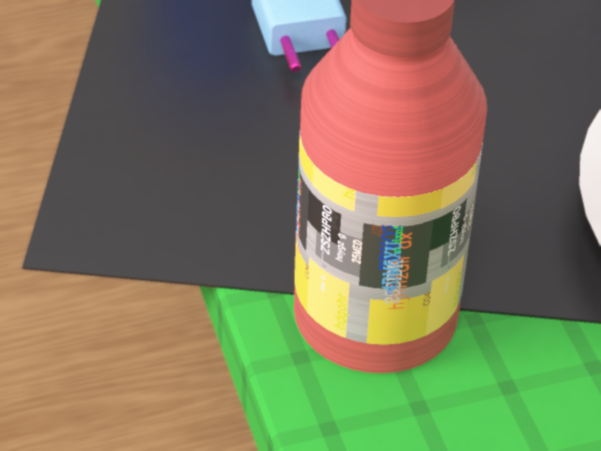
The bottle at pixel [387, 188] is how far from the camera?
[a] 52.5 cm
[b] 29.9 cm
a
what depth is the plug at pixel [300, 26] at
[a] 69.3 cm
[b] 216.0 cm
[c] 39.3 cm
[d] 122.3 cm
a
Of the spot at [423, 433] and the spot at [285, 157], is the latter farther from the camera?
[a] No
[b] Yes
b
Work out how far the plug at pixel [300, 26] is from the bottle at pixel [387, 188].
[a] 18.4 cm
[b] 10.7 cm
a
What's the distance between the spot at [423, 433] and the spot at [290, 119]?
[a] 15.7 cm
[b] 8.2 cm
a
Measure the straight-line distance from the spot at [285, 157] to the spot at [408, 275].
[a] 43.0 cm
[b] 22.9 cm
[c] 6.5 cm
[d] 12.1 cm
d
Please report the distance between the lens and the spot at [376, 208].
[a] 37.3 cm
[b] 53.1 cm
b
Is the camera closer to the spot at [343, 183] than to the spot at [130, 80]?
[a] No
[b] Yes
b
